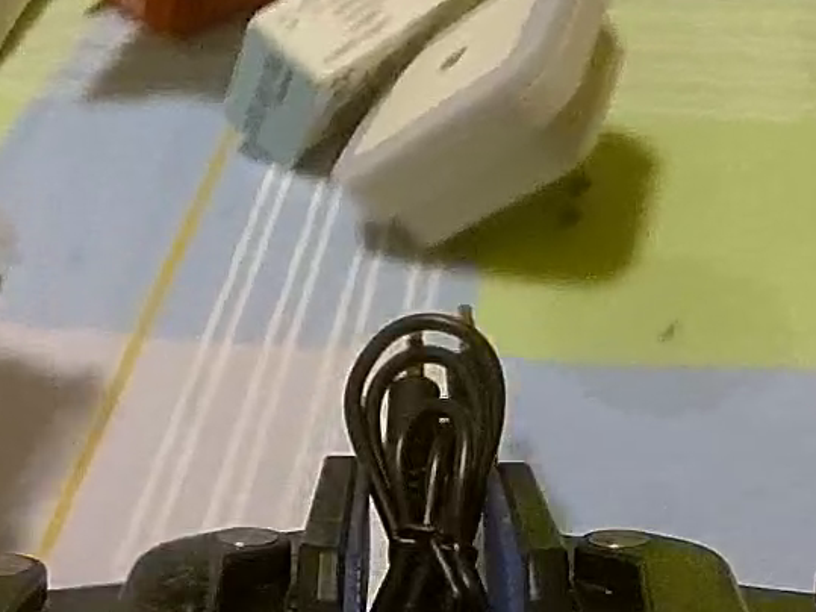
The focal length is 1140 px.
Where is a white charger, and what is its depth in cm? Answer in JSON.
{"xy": [506, 96], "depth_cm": 23.4}
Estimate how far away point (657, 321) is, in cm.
25.2
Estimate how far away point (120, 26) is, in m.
0.374
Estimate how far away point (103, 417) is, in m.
0.237
